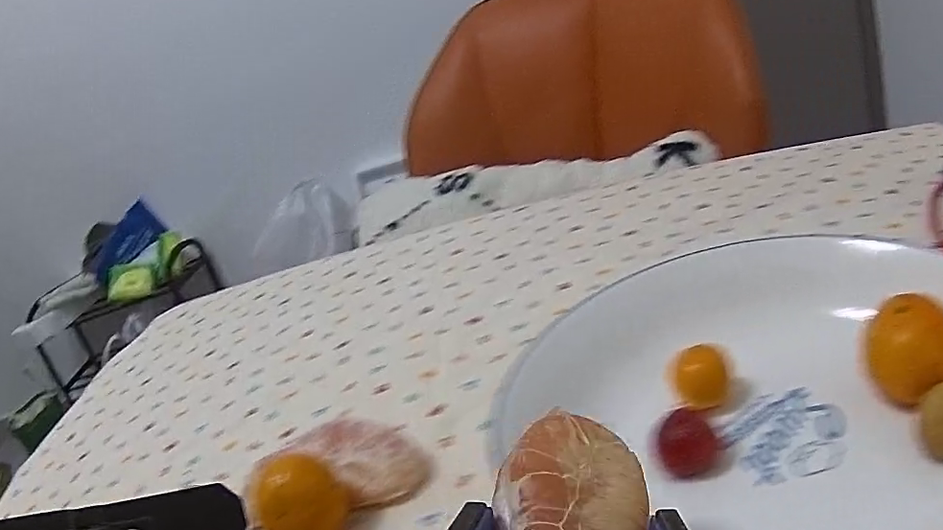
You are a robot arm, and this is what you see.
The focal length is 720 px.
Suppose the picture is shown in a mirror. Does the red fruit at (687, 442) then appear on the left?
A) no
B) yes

B

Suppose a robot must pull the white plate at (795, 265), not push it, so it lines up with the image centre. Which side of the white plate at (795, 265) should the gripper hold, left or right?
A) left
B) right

A

